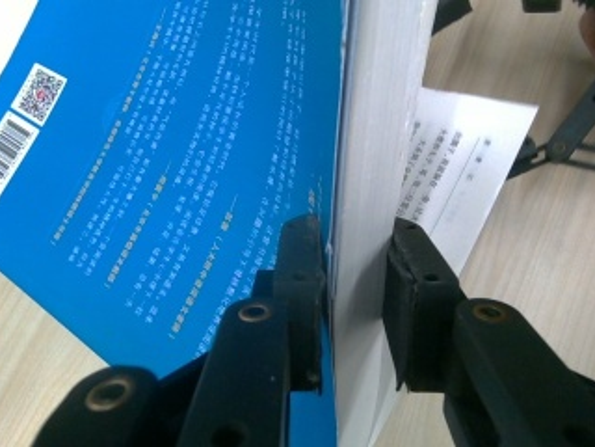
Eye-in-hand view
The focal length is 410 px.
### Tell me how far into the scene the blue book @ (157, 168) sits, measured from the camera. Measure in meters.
~0.220 m

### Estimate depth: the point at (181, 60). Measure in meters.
~0.220 m

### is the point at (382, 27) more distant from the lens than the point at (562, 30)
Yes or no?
no

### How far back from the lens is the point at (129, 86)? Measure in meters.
~0.231 m

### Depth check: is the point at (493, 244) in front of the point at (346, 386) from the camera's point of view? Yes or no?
no

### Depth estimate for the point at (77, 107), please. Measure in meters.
~0.238 m

